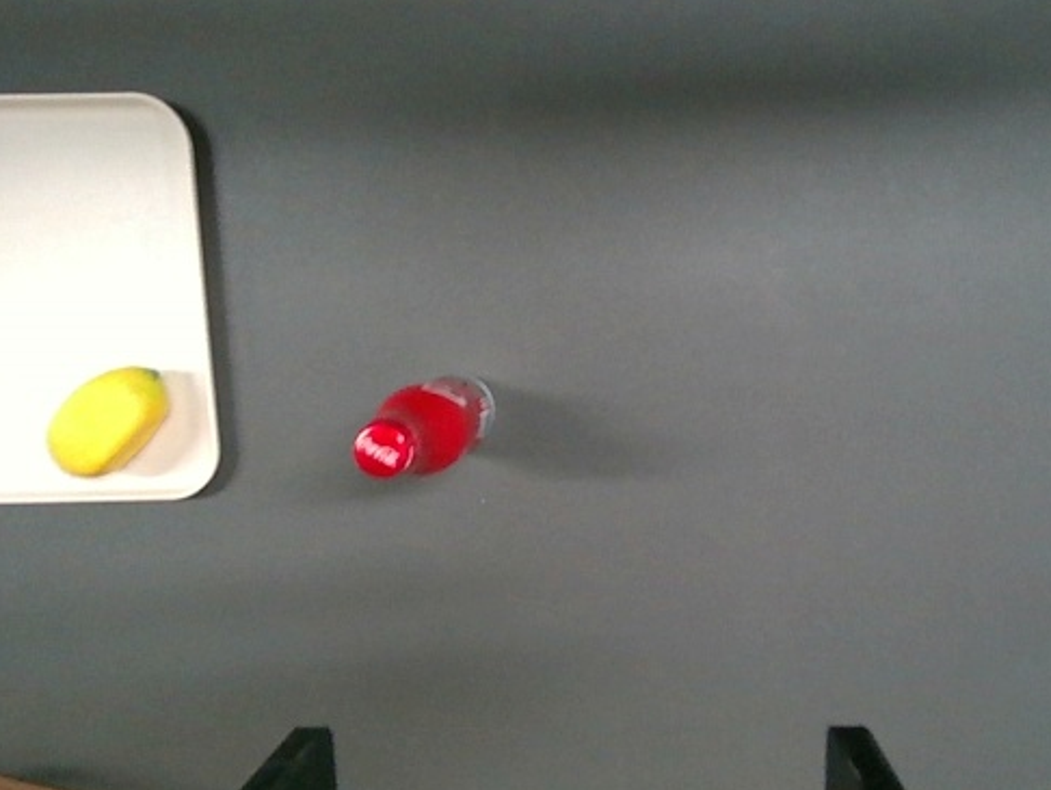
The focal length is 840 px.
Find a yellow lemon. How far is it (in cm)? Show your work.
Position in the image: (111, 416)
Endpoints: (58, 464), (158, 374)
Apparent size = sqrt((158 - 58)^2 + (464 - 374)^2) = 135 px
Physical size: about 8.2 cm
Distance = focal length * physical size / apparent size = 840 * 8.2 / 135 = 51.0 cm
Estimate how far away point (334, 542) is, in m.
0.585
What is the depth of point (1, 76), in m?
0.537
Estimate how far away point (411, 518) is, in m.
0.584
